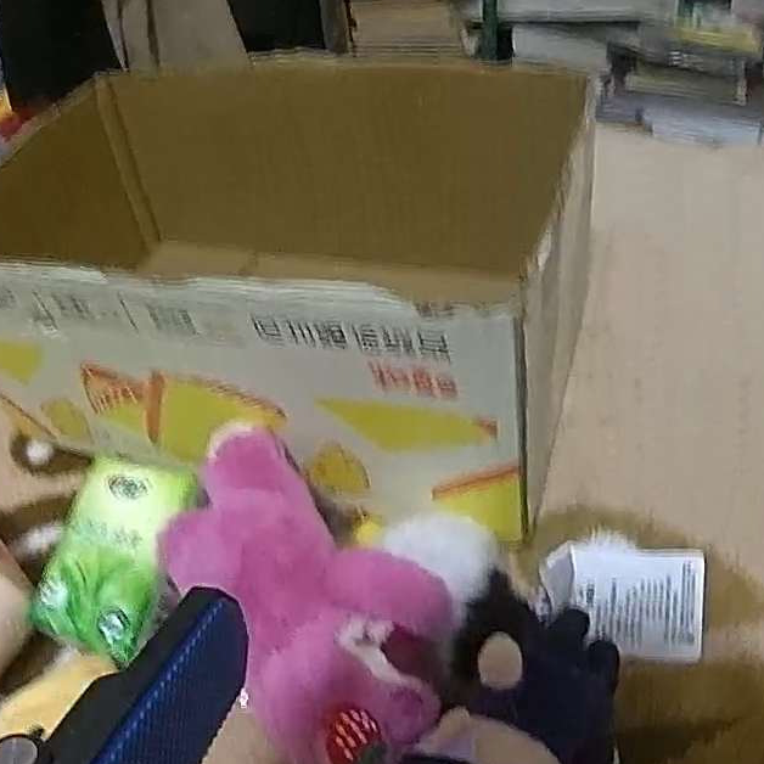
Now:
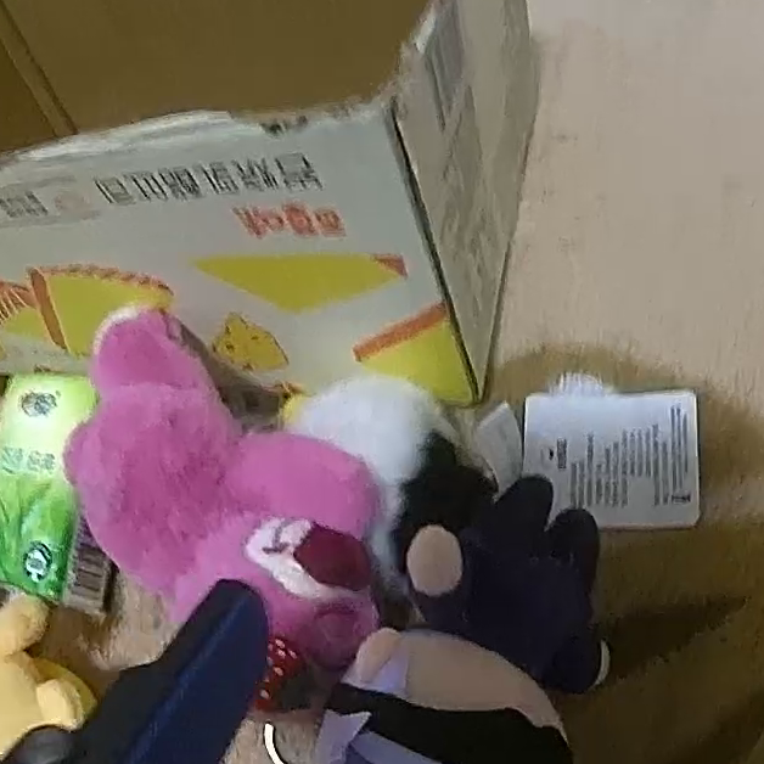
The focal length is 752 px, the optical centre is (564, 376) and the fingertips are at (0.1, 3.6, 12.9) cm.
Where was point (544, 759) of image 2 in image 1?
out of view
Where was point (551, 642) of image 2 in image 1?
[577, 742]
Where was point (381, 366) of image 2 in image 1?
[453, 506]
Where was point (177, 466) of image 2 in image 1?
[287, 563]
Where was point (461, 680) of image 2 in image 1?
[518, 755]
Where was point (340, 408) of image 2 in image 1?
[421, 535]
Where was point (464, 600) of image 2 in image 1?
[517, 697]
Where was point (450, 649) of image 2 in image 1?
[507, 732]
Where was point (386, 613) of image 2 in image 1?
[445, 702]
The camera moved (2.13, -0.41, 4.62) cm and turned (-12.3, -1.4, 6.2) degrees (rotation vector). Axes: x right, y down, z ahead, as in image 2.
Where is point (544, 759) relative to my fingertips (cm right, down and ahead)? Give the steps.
Match in image 1: out of view, so can't triangulate
Depth by eye ≈ 14.5 cm
Right of the camera ≈ -0.4 cm
Down from the camera ≈ 8.1 cm
From the fingertips = (right, down, depth) - fingertips = (-0.4, 8.1, 14.5) - (0.1, 3.6, 12.9) = (-0.5, 4.5, 1.6) cm
Between the fingers? no
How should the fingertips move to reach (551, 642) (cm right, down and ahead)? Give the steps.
Match in image 1: (577, 742)
Lens distortion: too large to triangulate
Depth by eye ≈ 16.5 cm
Right of the camera ≈ -0.3 cm
Down from the camera ≈ 6.1 cm
From the fingertips = (right, down, depth) - fingertips = (-0.3, 6.1, 16.5) - (0.1, 3.6, 12.9) = (-0.4, 2.5, 3.6) cm
Between the fingers? no
